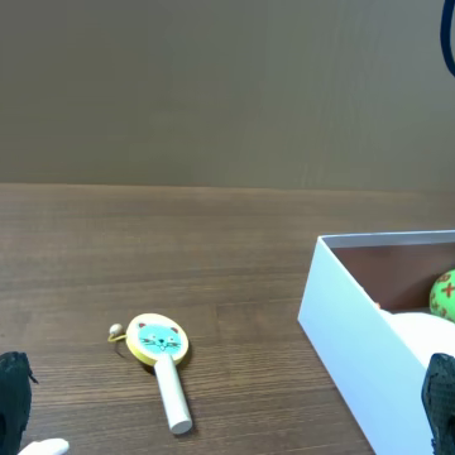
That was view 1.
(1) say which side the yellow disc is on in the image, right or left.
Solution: left
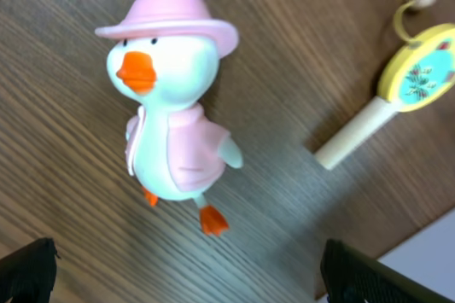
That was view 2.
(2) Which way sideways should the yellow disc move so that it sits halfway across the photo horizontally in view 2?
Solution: left
